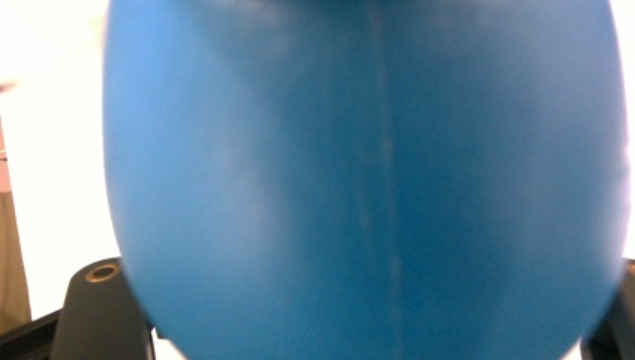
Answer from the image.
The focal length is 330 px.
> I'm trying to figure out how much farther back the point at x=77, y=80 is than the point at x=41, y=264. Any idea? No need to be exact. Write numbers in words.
ninety-one millimetres
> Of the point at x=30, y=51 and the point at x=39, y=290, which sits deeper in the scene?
the point at x=30, y=51
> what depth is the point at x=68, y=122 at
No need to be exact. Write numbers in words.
two hundred sixty-two millimetres
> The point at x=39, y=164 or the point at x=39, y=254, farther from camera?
the point at x=39, y=164
